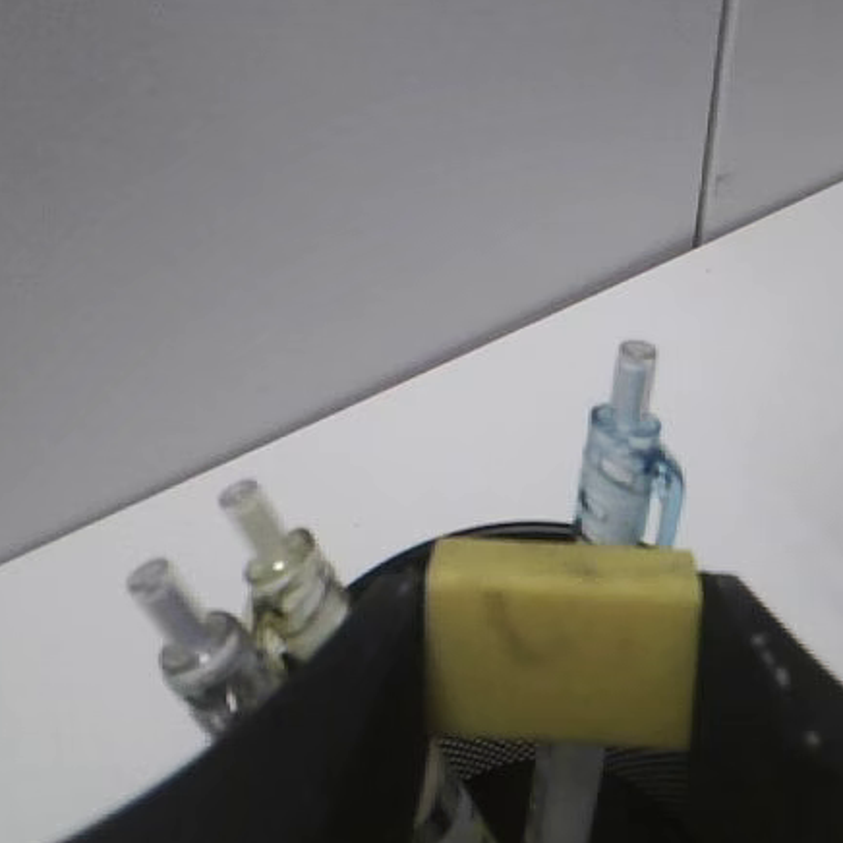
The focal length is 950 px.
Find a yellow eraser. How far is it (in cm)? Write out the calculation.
Location: (555, 642)
Edges: (426, 634), (696, 650)
Span in pixels = √((696 - 426)² + (650 - 634)²) = 270 px
Physical span ≈ 3.1 cm
Distance from the camera = focal length · physical span / span in pixels = 950 · 3.1 / 270 = 10.9 cm
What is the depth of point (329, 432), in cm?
29.8
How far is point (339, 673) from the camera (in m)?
0.091
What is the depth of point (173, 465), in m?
0.286
